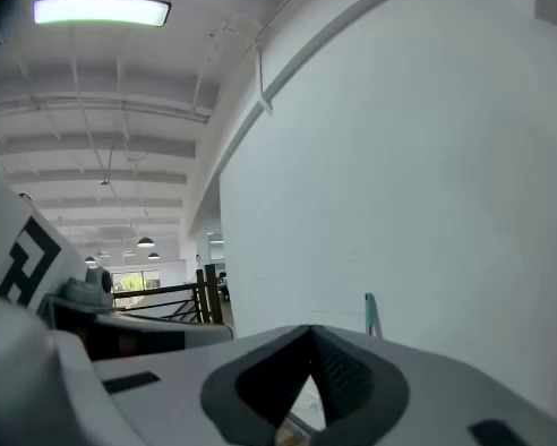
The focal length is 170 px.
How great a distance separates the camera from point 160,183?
4.106m

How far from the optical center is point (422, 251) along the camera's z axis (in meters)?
0.309

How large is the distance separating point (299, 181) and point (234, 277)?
1033mm

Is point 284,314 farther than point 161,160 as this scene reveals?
No

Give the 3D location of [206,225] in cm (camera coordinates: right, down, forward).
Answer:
(-153.2, 4.8, 362.6)

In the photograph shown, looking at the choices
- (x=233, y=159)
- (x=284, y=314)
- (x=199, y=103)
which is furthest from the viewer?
(x=199, y=103)

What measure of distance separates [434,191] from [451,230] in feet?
0.322

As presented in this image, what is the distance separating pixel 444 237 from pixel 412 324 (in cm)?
23.7

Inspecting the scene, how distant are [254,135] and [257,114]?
0.145m

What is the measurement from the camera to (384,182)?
0.404 metres

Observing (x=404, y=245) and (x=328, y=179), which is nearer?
(x=404, y=245)

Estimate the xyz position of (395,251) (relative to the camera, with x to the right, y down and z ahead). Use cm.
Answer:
(29.8, 7.2, 36.9)

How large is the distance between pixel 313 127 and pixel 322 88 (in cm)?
18.4

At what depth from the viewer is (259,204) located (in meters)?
1.015

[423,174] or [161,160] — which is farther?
[161,160]

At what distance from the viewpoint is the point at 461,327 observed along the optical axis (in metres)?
0.203

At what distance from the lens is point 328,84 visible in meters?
0.584

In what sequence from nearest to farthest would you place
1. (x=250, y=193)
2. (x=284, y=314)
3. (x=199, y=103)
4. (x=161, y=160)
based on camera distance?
(x=284, y=314) < (x=250, y=193) < (x=199, y=103) < (x=161, y=160)

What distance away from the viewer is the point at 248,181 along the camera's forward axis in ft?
3.828

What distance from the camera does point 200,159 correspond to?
107.94 inches

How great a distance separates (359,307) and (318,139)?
62.1cm

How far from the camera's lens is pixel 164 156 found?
3336mm

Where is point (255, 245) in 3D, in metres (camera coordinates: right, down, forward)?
(-0.144, 0.134, 1.056)
